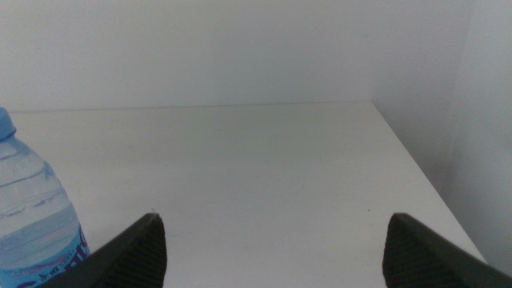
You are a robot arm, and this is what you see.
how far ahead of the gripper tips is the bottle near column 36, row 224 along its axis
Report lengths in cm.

Close to 10.6 centimeters.

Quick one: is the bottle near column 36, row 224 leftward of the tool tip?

yep

